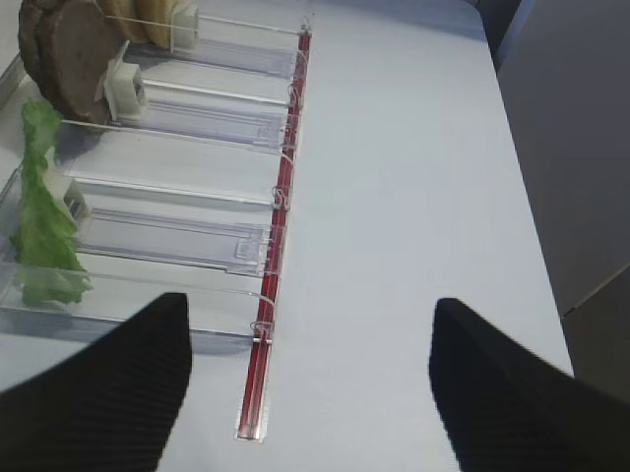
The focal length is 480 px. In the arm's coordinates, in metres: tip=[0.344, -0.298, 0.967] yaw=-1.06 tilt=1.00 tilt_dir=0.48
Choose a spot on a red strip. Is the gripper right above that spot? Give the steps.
Red strip: pixel (281, 196)
Where the gripper would land: (298, 451)
Offset right in the image: about -0.019 m
Offset up in the image: about 0.177 m
Image right, in the arm's axes = (cos(yaw), sin(yaw)) = (cos(-1.06), sin(-1.06)) = (0.489, -0.872)
Image up, in the arm's axes = (-sin(yaw), cos(yaw)) = (0.872, 0.489)
Move = offset right * image right + offset up * image up = -0.019 * (0.489, -0.872) + 0.177 * (0.872, 0.489) = (0.145, 0.103) m
New position = tip + move = (0.344, -0.298) + (0.145, 0.103) = (0.489, -0.195) m
Distance to move = sqrt(0.145^2 + 0.103^2) = 0.178 m
Lined up (within 0.02 m)? 0.178 >= 0.02, so no
